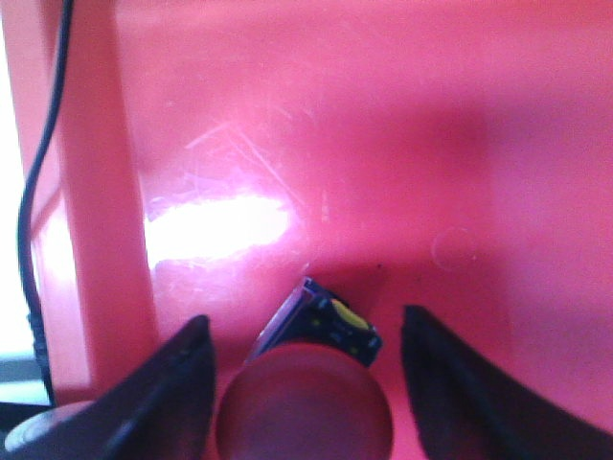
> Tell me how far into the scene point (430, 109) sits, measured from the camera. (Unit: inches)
6.7
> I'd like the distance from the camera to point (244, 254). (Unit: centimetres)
17.3
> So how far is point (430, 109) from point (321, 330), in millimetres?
87
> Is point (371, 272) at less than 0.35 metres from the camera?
yes
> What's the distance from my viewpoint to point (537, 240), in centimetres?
17.2
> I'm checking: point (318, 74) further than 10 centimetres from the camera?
yes
